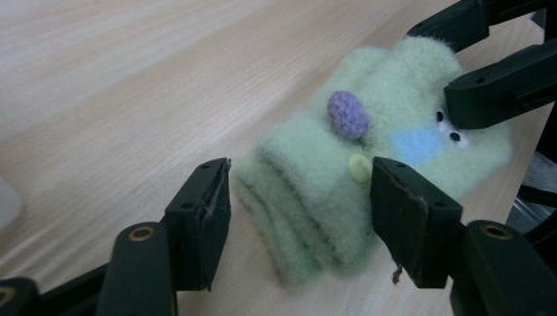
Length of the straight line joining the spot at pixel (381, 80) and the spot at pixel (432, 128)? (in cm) Approx. 3.0 cm.
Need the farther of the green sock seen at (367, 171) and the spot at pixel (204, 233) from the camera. The green sock seen at (367, 171).
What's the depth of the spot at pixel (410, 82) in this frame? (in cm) Approx. 12.2 cm.
